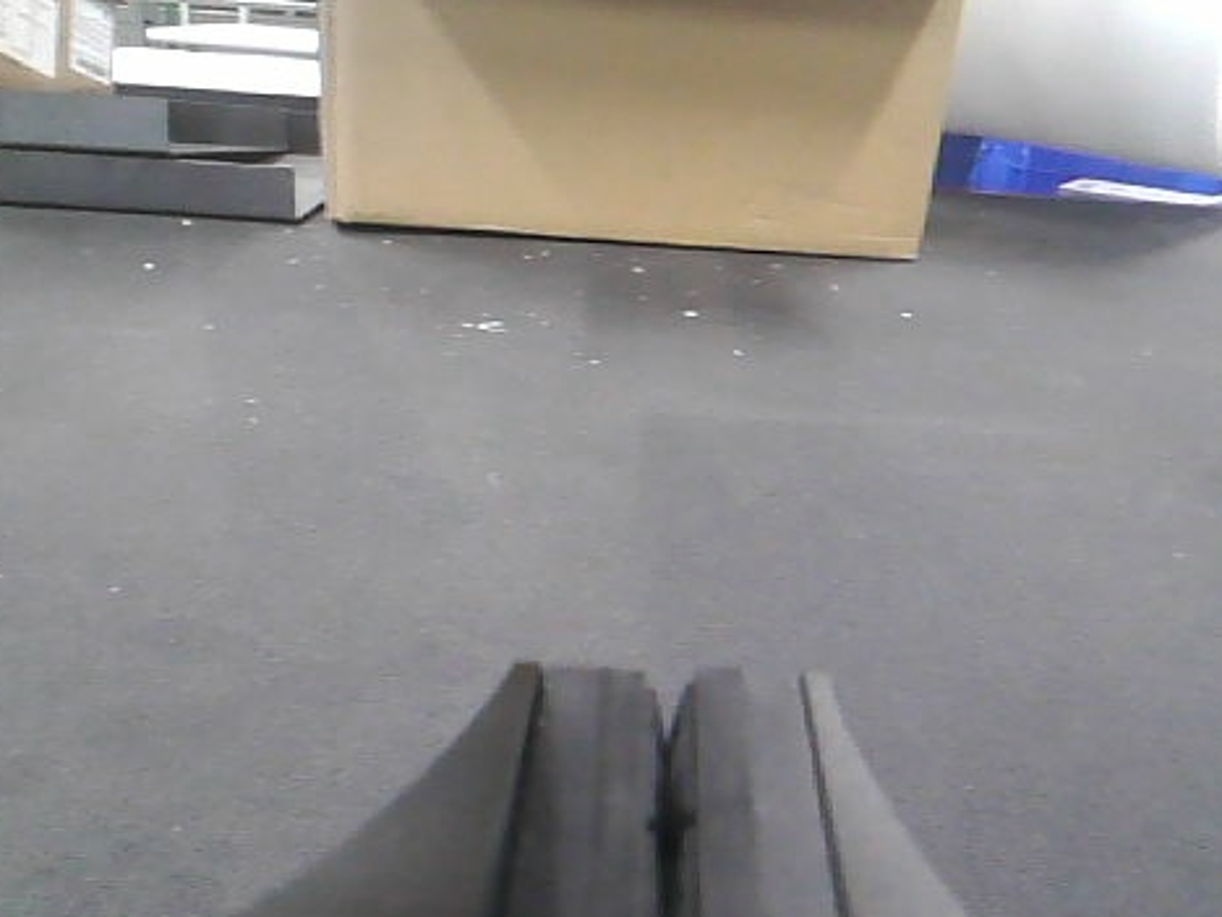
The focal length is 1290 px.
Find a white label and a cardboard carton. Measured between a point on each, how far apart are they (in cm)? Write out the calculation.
White label: pixel (24, 16), depth ~ 96.1 cm
Cardboard carton: pixel (698, 79), depth ~ 91.7 cm
Gap across the image ~ 49.8 cm
Depth gap = 96.1 - 91.7 = 4.4 cm
Distance = sqrt(gap across the image**2 + depth gap**2) = sqrt(49.8**2 + 4.4**2) = 50.0 cm
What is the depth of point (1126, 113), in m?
1.100
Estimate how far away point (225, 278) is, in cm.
79.2
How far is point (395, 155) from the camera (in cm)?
90.4
